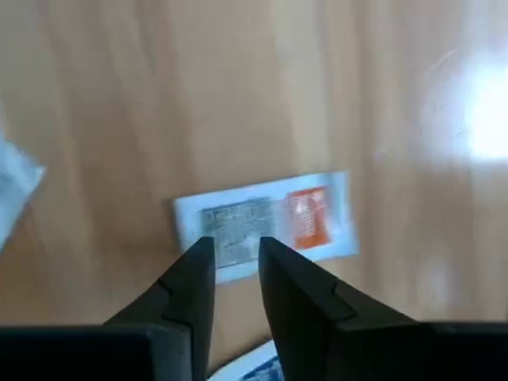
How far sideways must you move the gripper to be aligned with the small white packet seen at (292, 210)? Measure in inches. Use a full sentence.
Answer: The TCP must translate sideways to align with the small white packet seen at (292, 210), by 0.7 inches to the right.
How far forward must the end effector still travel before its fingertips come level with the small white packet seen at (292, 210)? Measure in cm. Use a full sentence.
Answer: Along the gripper's pointing direction, the small white packet seen at (292, 210) lies ahead of the fingertips by 1.6 centimetres.
